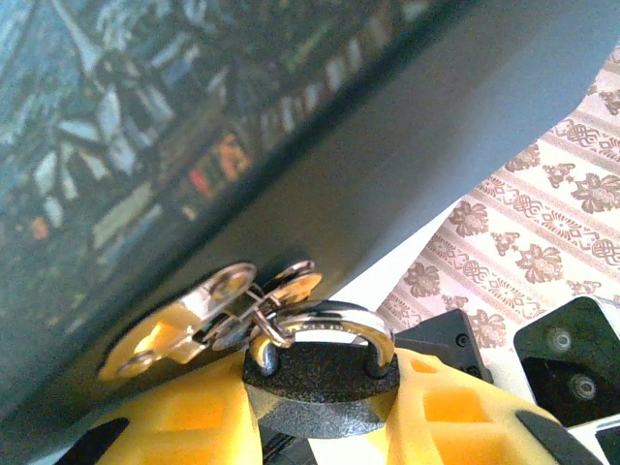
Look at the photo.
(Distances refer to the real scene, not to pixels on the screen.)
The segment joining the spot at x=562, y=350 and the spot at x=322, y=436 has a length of 0.118 m.
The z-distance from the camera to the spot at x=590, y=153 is 0.609 m.
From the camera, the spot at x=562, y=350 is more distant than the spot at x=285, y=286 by 0.075 m.
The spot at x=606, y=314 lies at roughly 0.136 m from the camera.
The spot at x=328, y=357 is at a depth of 0.077 m.
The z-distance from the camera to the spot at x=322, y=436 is 0.079 m.
